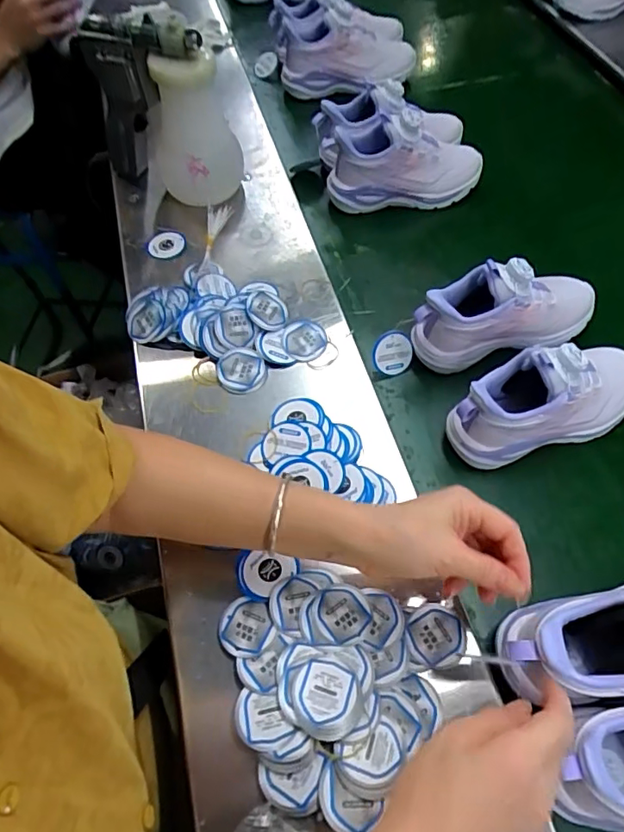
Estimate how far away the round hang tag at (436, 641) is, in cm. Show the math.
Opposite edges: (434, 603), (434, 670)
True size across the view ≈ 5.3 cm
Apparent size = 670 - 603 = 67 px
Focal length ≈ 530 px
Depth = focal length × true size / apparent size = 530 × 5.3 / 67 = 41.9 cm
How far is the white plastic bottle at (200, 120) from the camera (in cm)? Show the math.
Opposite edges: (200, 52), (214, 206)
True size across the view ≈ 18.6 cm
Apparent size = √((214 - 200)² + (206 - 52)²) = 155 px
Depth = focal length × true size / apparent size = 530 × 18.6 / 155 = 63.6 cm
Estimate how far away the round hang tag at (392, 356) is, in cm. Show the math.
Opposite edges: (392, 330), (392, 377)
True size across the view ≈ 5.1 cm
Apparent size = 377 - 330 = 47 px
Depth = focal length × true size / apparent size = 530 × 5.1 / 47 = 57.5 cm
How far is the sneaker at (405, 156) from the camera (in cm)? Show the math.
Opposite edges: (326, 177), (483, 168)
True size across the view ≈ 20.6 cm
Apparent size = √((483 - 326)² + (177 - 168)²) = 157 px
Depth = focal length × true size / apparent size = 530 × 20.6 / 157 = 69.5 cm
